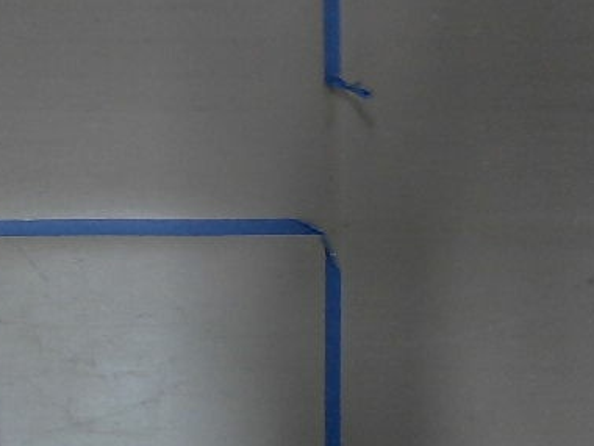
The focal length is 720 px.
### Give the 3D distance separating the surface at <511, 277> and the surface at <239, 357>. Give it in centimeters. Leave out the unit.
17.6

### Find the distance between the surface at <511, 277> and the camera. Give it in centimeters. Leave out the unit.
46.2

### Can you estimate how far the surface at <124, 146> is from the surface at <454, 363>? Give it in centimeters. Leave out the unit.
24.6

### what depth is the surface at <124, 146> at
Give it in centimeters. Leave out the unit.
44.0

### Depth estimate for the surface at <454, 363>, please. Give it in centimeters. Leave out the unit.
46.1

